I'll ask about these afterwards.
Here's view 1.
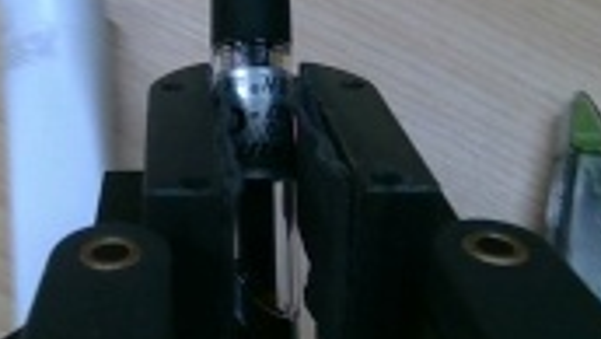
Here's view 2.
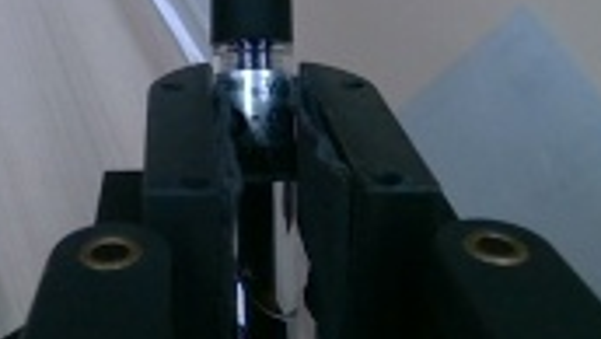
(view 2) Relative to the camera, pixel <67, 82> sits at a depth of 17.3cm.
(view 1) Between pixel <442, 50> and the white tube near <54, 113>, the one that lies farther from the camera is pixel <442, 50>.
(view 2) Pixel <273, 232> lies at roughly 9.3cm from the camera.
